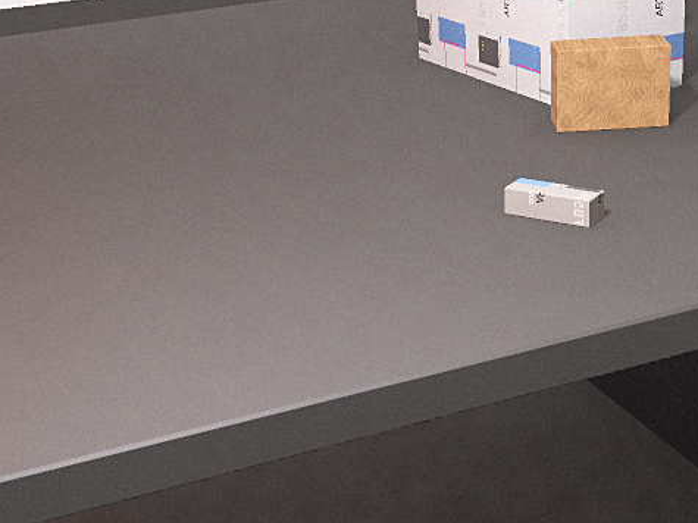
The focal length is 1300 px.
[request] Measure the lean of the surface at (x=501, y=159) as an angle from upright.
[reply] 90 degrees
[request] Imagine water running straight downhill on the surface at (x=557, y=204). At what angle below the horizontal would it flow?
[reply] 89 degrees
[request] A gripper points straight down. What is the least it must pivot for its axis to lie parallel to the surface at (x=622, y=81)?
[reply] 0 degrees
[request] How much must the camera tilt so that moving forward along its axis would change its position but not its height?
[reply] 22 degrees
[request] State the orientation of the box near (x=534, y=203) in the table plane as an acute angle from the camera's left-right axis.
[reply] 35 degrees
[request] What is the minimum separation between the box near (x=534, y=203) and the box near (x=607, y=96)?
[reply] 0.166 m
